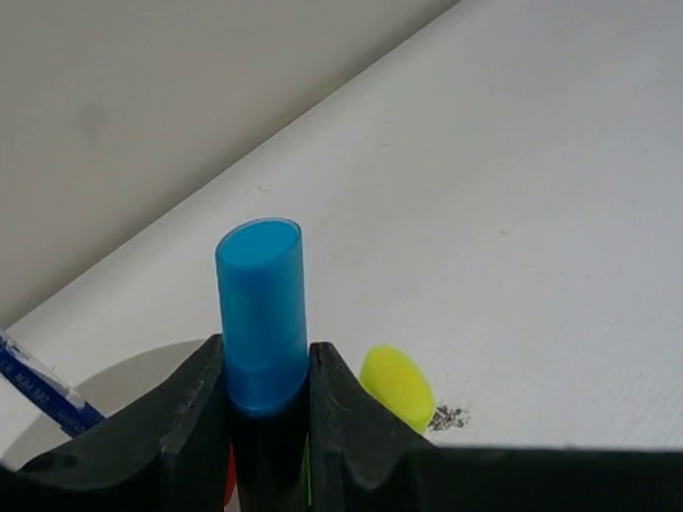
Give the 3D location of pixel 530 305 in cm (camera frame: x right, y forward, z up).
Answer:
(10.4, 34.0, -2.8)

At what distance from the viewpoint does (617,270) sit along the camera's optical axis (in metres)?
0.351

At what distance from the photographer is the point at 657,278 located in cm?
34.4

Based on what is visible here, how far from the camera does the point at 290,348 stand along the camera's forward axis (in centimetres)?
11.5

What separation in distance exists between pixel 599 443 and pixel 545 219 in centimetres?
15.5

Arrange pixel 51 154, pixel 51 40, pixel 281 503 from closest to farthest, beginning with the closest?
pixel 281 503 < pixel 51 40 < pixel 51 154

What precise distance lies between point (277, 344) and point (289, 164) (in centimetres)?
36.7

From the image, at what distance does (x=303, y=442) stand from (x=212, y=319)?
0.244m

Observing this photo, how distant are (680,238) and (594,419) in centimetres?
14.0

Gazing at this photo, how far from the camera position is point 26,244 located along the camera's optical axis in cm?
36.5

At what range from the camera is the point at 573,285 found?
346 millimetres

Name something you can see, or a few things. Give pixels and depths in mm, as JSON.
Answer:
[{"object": "blue-capped marker", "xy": [261, 308], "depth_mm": 108}, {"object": "blue pen", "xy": [31, 374], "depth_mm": 152}, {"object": "yellow cap", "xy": [398, 384], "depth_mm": 170}]

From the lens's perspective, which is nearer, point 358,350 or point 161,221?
point 358,350

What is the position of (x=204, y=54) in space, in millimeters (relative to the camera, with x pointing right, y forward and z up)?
(-97, 422, 142)

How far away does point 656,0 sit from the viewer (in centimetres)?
58.5

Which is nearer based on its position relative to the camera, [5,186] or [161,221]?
[5,186]

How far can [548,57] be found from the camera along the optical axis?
0.537m

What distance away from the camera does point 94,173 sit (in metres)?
0.386
